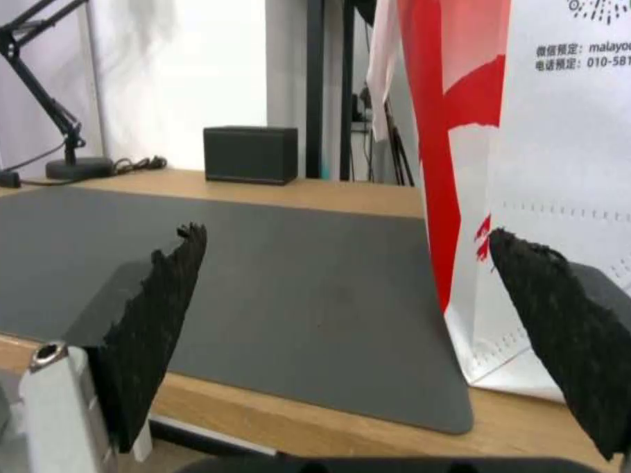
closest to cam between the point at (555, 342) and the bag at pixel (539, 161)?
the point at (555, 342)
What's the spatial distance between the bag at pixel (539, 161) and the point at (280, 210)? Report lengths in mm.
452 mm
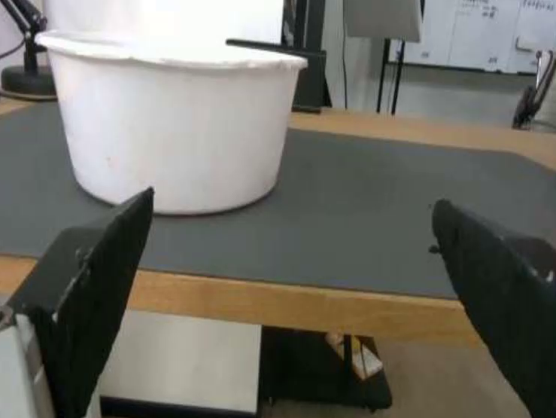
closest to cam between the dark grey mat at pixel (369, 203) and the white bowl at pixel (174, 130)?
the white bowl
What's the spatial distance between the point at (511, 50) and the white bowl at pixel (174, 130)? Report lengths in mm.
3133 mm
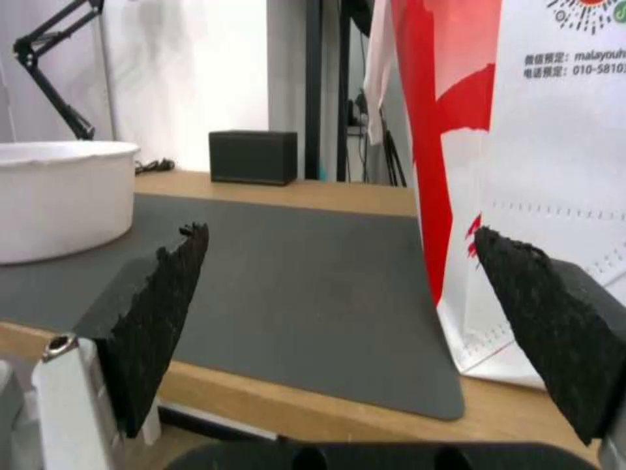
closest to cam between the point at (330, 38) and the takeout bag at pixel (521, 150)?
the takeout bag at pixel (521, 150)
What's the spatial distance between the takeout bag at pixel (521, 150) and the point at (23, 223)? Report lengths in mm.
493 mm
